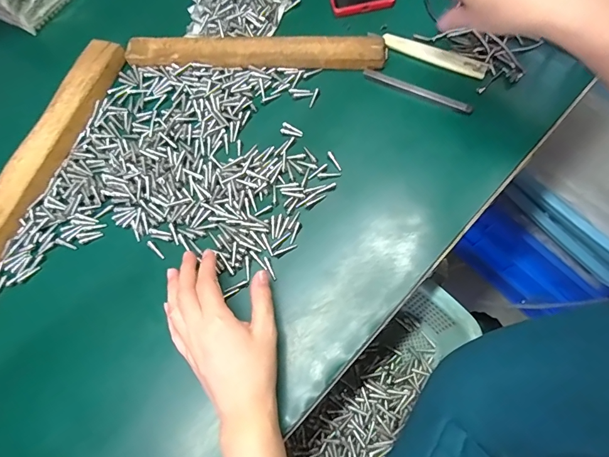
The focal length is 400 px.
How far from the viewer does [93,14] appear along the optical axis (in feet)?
1.908

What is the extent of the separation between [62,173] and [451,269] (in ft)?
3.167

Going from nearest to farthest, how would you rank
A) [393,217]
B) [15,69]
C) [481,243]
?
[393,217]
[15,69]
[481,243]

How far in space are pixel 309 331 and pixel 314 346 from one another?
1.4cm

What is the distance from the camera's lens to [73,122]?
1.493ft

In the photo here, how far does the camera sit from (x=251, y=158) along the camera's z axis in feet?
1.405

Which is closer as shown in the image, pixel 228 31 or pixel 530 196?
pixel 228 31

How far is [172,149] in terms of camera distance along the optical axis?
44.3cm

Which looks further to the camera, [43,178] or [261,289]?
[43,178]

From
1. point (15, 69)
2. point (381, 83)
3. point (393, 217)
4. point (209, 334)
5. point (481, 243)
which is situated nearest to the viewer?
point (209, 334)

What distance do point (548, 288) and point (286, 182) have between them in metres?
0.708

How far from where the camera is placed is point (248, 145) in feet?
1.448

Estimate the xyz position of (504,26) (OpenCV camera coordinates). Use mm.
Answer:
(165, -167, 331)

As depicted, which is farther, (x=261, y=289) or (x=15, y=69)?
(x=15, y=69)

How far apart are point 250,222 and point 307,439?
0.856 ft

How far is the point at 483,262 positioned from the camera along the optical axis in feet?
3.341

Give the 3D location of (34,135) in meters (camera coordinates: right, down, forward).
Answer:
(-0.301, -0.104, 0.449)

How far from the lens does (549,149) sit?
0.677 m

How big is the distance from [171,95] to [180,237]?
17.8cm

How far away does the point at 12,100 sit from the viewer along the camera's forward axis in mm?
623

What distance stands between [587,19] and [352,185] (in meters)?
0.226

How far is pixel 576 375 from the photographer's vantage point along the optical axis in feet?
0.666

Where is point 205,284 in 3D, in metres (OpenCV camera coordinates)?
(-0.086, 0.048, 0.349)
